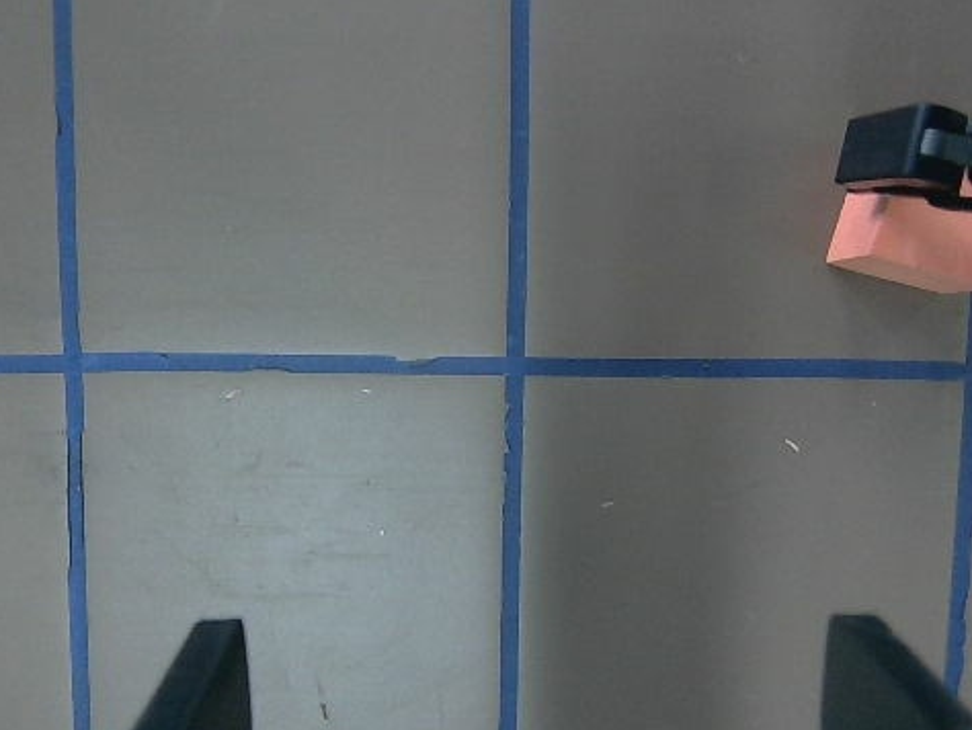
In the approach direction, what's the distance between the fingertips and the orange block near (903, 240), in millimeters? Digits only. 301
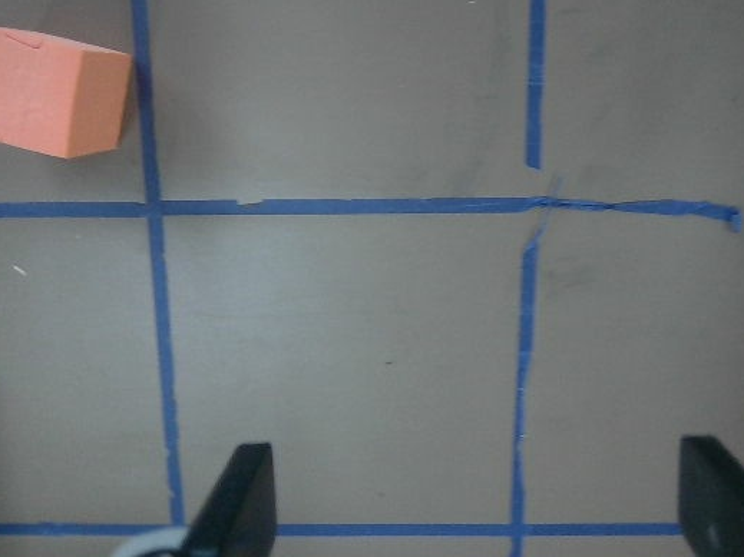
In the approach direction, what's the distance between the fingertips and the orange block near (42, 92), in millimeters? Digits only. 205
